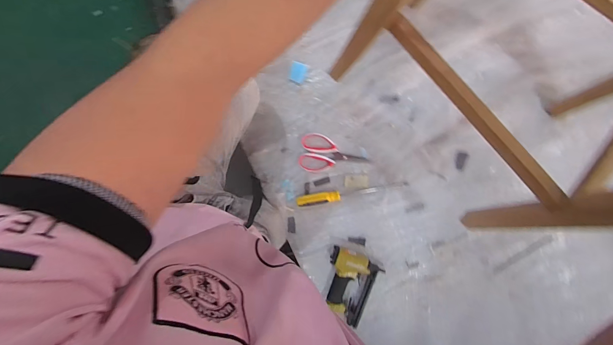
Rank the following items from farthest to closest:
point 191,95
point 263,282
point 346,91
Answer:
1. point 346,91
2. point 263,282
3. point 191,95

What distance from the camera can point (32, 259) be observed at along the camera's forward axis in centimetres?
13.7

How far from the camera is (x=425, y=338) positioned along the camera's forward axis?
32.71 inches

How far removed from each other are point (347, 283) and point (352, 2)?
697mm

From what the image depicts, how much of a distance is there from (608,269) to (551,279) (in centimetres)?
13.7

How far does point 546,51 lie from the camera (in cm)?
72.4

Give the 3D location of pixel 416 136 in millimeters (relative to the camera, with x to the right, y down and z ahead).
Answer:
(273, -90, 772)

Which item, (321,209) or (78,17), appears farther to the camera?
(78,17)

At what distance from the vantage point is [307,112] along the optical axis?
0.807 metres

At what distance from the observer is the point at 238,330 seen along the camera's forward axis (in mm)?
209

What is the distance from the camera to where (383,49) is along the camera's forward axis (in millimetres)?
758

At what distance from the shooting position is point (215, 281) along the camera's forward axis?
241mm

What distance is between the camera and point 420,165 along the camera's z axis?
0.782 meters

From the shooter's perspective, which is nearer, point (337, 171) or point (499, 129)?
point (499, 129)

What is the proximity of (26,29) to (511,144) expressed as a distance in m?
2.176

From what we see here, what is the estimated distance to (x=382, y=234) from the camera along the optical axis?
0.820 m

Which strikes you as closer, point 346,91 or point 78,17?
point 346,91

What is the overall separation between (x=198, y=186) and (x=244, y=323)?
1.296 feet

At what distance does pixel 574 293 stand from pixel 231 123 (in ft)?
3.108

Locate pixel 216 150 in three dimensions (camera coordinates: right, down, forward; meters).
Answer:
(-0.173, -0.043, 0.606)

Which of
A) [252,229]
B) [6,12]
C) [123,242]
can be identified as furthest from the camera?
[6,12]

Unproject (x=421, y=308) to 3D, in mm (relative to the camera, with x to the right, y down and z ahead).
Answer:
(303, 359, 830)

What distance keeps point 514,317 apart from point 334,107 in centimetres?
71.5
